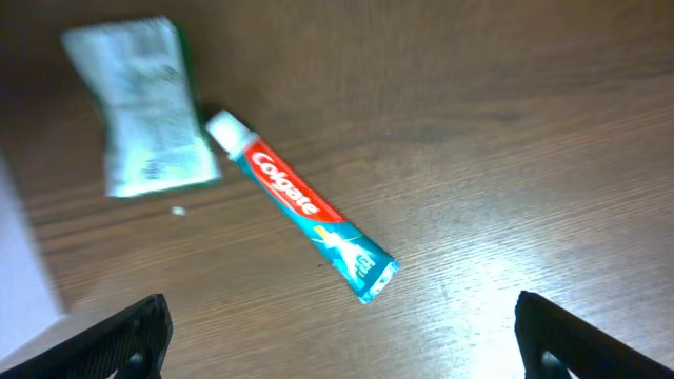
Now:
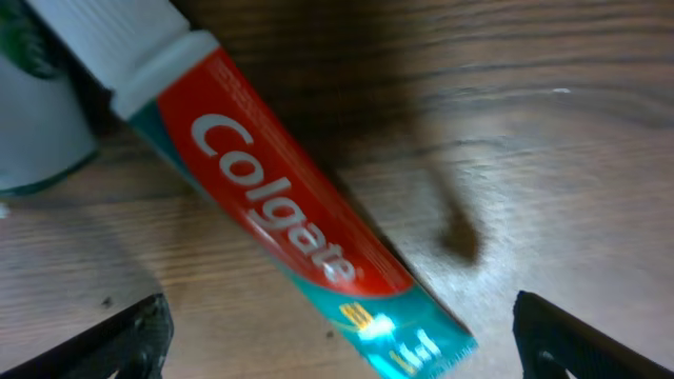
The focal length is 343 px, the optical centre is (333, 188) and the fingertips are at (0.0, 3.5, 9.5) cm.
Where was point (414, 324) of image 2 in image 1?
[353, 240]
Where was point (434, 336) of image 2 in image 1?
[368, 251]
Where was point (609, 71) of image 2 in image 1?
[405, 122]
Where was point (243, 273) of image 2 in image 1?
[274, 232]
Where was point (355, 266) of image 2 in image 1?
[315, 207]
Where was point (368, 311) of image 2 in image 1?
[326, 229]
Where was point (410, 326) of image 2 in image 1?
[351, 241]
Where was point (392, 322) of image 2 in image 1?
[340, 236]
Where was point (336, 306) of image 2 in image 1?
[311, 227]
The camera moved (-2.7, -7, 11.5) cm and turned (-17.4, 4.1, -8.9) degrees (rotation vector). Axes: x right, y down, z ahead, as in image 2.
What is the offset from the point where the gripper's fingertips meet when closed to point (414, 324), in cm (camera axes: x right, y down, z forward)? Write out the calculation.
In image 1: (353, 240)
Lens distortion: small
Corrected for the turn = (353, 240) rotated by (17.4, -4.1, 8.9) degrees = (328, 136)
Shift in y = 136 − 324 = -188 px
Pixels from centre = 136 − 188 = -52 px
Depth = (focal length × move down − pixels from centre × move ahead) ÷ shift = (343 × (-7) − (-52) × 11.5) ÷ (-188) = (-2401 − (-598)) ÷ (-188) = -1803 ÷ (-188) = 9.6 cm
Right of the camera = (x − centre x) × depth ÷ focal length = (414 − 333) × 9.6 ÷ 343 = 2.3 cm
Down from the camera = (y − centre y) × depth ÷ focal length = (324 − 188) × 9.6 ÷ 343 = 3.8 cm
From the fingertips = (right, down, depth) − fingertips = (2.3, 3.8, 9.6) − (0.0, 3.5, 9.5) = (2.3, 0.3, 0.1) cm
Would closing now pinch that exact spot? maybe
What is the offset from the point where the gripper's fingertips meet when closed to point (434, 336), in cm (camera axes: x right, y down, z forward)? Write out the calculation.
In image 1: (368, 251)
Lens distortion: small
Corrected for the turn = (368, 251) rotated by (17.4, -4.1, 8.9) degrees = (341, 149)
Shift in y = 149 − 336 = -187 px
Pixels from centre = 149 − 188 = -39 px
Depth = (focal length × move down − pixels from centre × move ahead) ÷ shift = (343 × (-7) − (-39) × 11.5) ÷ (-187) = (-2401 − (-448.5)) ÷ (-187) = -1952.5 ÷ (-187) = 10.4 cm
Right of the camera = (x − centre x) × depth ÷ focal length = (434 − 333) × 10.4 ÷ 343 = 3.1 cm
Down from the camera = (y − centre y) × depth ÷ focal length = (336 − 188) × 10.4 ÷ 343 = 4.5 cm
From the fingertips = (right, down, depth) − fingertips = (3.1, 4.5, 10.4) − (0.0, 3.5, 9.5) = (3.1, 1.0, 0.9) cm
Would closing now pinch that exact spot? maybe
